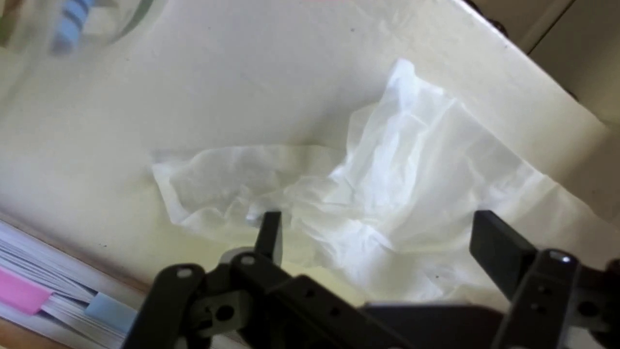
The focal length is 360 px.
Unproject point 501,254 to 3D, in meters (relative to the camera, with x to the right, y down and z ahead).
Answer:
(0.072, 0.030, 0.136)

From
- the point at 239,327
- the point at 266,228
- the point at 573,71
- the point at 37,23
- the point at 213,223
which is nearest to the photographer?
the point at 37,23

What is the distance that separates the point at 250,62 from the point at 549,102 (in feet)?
0.441

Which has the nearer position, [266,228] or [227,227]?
[266,228]

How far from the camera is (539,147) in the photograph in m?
0.169

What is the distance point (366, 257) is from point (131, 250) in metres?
0.117

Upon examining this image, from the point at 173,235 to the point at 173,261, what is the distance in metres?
0.016

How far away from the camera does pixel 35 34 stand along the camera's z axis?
0.086 m

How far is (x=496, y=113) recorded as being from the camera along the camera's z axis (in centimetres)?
16.1

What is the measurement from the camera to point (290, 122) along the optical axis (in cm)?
15.7

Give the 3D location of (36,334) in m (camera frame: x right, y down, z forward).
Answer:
(-0.109, 0.062, 0.141)

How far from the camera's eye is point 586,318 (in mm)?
114

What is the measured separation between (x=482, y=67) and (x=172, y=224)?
0.159 metres

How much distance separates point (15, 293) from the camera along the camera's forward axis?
0.472 ft

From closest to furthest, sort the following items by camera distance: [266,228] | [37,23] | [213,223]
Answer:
[37,23] → [266,228] → [213,223]

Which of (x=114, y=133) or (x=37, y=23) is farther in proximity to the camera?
(x=114, y=133)

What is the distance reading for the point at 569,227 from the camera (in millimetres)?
164

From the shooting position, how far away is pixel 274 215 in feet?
0.487

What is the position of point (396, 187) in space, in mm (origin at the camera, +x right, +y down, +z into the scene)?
(38, 5, 159)

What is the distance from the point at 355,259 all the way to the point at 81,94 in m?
0.139

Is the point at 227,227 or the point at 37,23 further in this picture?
the point at 227,227

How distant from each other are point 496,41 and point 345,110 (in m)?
0.069

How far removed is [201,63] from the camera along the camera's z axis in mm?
146
